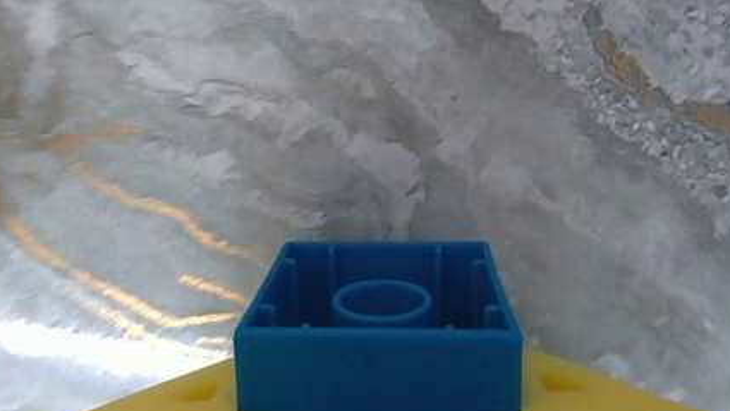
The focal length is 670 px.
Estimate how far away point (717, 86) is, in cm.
10.5
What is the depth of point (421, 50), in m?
0.11
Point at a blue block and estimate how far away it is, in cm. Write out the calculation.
Position in the image: (377, 349)
Opposite edges: (237, 394), (519, 394)
Apparent size = 519 - 237 = 282 px
True size ≈ 3.0 cm
Depth = focal length × true size / apparent size = 670 × 3.0 / 282 = 7.1 cm
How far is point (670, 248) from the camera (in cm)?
10.9
